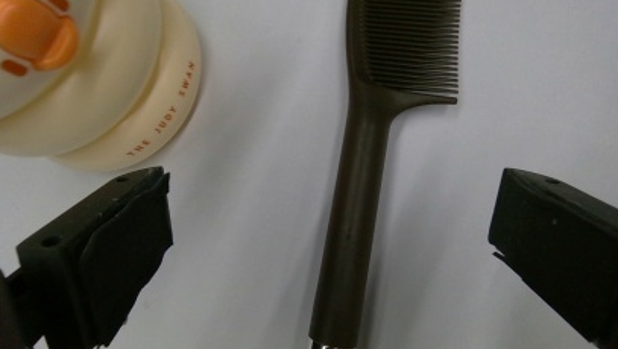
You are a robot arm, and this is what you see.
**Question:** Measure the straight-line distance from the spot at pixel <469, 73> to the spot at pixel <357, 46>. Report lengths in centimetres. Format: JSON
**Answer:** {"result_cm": 5.1}

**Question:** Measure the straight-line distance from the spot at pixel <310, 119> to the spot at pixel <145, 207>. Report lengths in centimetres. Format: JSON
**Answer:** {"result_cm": 9.4}

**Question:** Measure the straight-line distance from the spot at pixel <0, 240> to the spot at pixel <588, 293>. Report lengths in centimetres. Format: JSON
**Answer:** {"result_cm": 25.7}

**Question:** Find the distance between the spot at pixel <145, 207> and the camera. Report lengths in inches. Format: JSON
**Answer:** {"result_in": 3.1}

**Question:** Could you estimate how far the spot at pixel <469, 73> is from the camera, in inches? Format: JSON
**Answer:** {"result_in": 5.7}

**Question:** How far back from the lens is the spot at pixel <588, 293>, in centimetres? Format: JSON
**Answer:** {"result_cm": 6.0}

